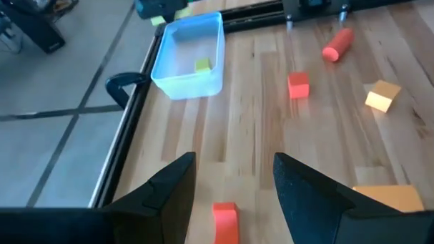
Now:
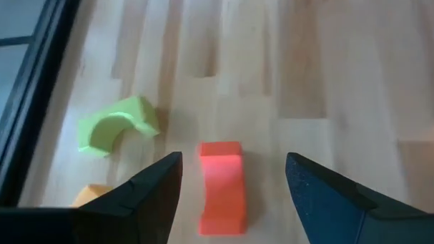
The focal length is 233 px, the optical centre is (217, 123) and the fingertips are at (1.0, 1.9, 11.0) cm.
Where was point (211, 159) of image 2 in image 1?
[219, 212]
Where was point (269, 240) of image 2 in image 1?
out of view
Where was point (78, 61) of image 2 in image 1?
[140, 149]
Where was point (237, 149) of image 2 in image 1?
[234, 206]
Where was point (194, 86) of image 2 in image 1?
[211, 168]
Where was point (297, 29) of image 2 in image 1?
[272, 134]
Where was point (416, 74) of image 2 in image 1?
[337, 165]
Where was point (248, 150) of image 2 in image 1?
[242, 209]
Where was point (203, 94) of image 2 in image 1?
[216, 172]
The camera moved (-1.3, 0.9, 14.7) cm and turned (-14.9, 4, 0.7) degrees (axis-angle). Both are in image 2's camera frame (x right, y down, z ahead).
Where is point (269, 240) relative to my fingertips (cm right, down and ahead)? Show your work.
In image 1: out of view, so can't triangulate
Depth ≈ 16.1 cm
Right of the camera = (x - centre x) · depth / focal length = (269 - 217) · 16.1 / 233 = 3.6 cm
Down from the camera = (y - centre y) · depth / focal length = (240 - 123) · 16.1 / 233 = 8.1 cm
From the fingertips = (right, down, depth) - fingertips = (3.6, 8.1, 16.1) - (1.0, 1.9, 11.0) = (2.6, 6.2, 5.1) cm
Between the fingers? no
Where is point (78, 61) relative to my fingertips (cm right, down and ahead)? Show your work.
In image 1: (140, 149)
Lens distortion: small
Without the rotation = (140, 149) rotated by (14.9, -4, -0.7) degrees = (121, 89)
Shift in x = 121 - 78 = 43 px
Pixels from centre = 121 - 217 = -96 px
Depth = (focal length · move right - pixels from centre · move ahead) / shift = (233 · (-1.3) - (-96) · 14.7) / 43 = (-302.9 - (-1411.2)) / 43 = 1108.3 / 43 = 25.8 cm
Right of the camera ≈ -15.6 cm
Down from the camera ≈ -7.0 cm
From the fingertips = (right, down, depth) - fingertips = (-15.6, -7.0, 25.8) - (1.0, 1.9, 11.0) = (-16.6, -8.9, 14.8) cm
Between the fingers? no
